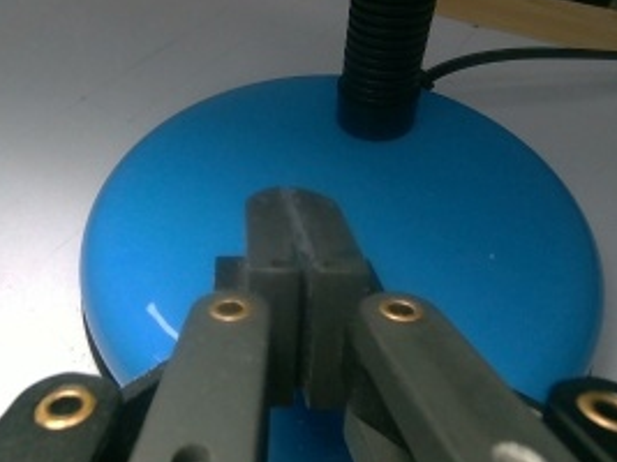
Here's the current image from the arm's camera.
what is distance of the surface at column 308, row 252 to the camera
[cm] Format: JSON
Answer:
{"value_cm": 7.9}
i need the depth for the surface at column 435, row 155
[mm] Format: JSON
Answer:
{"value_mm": 152}
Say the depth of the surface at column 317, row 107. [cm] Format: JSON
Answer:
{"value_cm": 16.7}
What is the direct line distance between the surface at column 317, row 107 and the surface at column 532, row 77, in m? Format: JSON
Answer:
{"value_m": 0.114}
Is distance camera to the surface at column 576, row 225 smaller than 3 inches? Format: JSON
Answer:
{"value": false}
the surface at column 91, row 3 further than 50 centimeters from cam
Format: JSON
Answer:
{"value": false}
